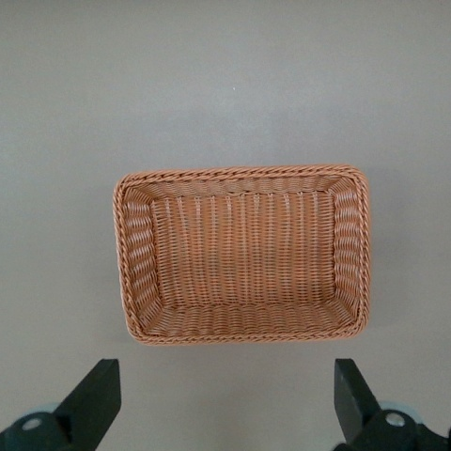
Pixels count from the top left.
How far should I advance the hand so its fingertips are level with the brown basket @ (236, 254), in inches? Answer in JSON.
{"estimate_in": 15.3}
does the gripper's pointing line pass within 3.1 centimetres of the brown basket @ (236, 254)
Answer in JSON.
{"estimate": true}
